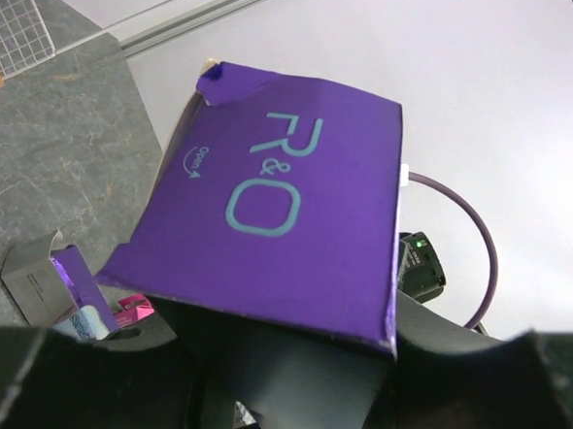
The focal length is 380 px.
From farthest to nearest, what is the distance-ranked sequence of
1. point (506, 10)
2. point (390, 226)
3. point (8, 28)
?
point (506, 10) > point (8, 28) > point (390, 226)

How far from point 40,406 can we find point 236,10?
2.984 ft

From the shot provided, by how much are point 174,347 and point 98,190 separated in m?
0.538

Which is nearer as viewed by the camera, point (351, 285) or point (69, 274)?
point (351, 285)

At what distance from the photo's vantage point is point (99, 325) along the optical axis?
14.46 inches

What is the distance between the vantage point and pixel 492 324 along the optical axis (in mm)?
845

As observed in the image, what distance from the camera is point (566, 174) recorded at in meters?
0.792

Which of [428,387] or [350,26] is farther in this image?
[350,26]

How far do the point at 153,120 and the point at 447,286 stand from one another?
751mm

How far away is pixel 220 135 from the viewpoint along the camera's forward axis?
0.268 feet

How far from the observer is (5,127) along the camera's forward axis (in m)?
0.413

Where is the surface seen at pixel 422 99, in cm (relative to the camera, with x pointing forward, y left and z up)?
(80.9, -29.5, 24.9)

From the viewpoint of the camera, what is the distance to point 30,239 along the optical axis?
39.1 centimetres

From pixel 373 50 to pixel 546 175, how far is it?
1.510ft

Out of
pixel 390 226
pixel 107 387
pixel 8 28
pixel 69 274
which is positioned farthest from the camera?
pixel 8 28

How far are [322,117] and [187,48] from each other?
861 millimetres

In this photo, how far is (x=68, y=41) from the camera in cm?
60.7

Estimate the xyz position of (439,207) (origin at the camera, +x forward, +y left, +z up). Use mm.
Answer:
(824, -336, 16)

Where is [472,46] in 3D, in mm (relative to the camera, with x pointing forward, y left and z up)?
(788, -395, 358)

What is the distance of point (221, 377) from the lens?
0.085m

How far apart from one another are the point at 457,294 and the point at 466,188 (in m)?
0.237

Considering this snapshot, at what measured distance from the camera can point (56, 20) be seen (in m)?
0.597

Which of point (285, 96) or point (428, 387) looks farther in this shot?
point (285, 96)
